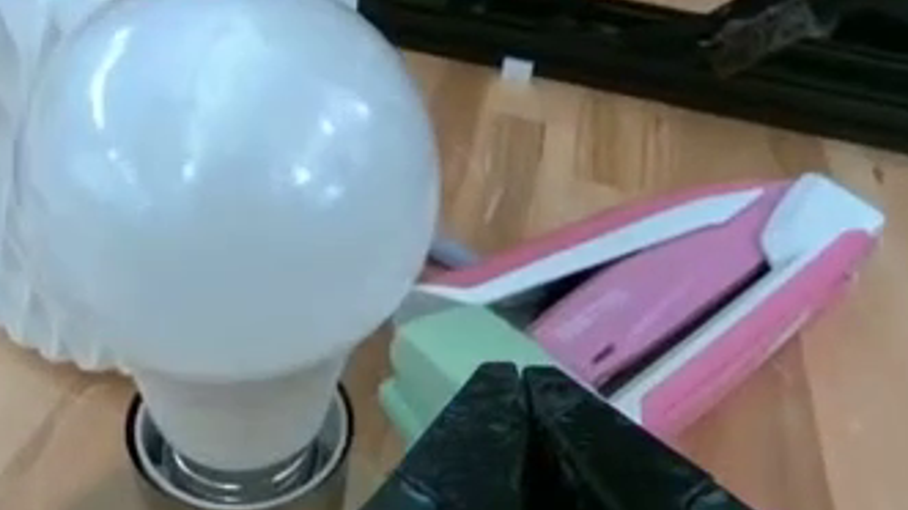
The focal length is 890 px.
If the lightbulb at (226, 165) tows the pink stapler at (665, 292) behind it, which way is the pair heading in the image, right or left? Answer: left
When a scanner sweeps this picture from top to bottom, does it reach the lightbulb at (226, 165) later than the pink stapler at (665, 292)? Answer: no
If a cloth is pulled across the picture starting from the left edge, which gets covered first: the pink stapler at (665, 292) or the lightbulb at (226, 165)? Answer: the lightbulb
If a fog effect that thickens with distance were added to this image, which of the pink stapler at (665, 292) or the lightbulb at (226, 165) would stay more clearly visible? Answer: the lightbulb
